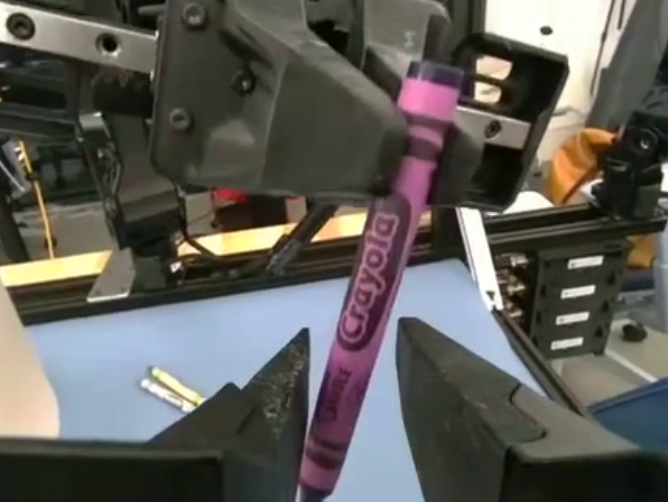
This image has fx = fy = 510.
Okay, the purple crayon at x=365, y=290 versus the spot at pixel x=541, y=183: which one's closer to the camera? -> Going with the purple crayon at x=365, y=290.
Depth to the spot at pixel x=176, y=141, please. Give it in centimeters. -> Its depth is about 12.7 cm.
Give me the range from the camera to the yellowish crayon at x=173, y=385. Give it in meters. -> Estimated at 0.472 m.
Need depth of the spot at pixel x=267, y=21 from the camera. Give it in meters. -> 0.111 m from the camera.
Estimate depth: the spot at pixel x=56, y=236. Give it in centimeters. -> Estimated at 239.0 cm.
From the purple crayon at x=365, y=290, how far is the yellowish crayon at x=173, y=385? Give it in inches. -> It's about 17.0 in.
